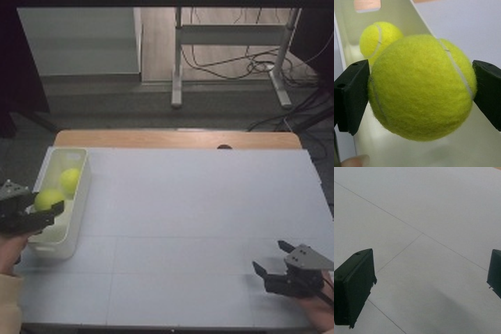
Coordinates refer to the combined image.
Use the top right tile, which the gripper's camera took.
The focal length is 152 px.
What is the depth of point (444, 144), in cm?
18.8
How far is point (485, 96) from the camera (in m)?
0.094
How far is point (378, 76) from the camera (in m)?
0.089
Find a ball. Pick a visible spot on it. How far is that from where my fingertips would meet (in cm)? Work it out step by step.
Where the fingertips would meet: at (417, 77), depth ≈ 10.8 cm
Ball: at (421, 86), depth ≈ 7.9 cm
Ahead = object depth - fingertip depth = 7.9 - 10.8 = -2.9 cm
Right of the fingertips ≈ 0.1 cm
Down from the fingertips ≈ 0.6 cm
Straight-line distance = √(ahead² + right² + down²) = √((-2.9)² + 0.1² + 0.6²) = 3.0 cm
